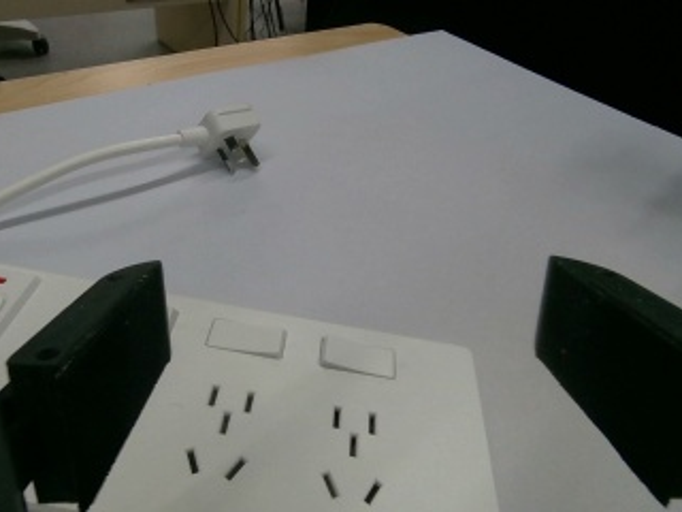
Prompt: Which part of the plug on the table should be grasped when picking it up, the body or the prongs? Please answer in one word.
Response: Body

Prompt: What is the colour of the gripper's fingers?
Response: The gripper's fingers are black.

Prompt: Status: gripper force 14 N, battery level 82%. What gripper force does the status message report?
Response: 14 N

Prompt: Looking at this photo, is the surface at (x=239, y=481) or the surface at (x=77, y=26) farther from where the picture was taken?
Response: the surface at (x=77, y=26)

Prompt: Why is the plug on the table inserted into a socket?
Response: It is not inserted; it lies unplugged.

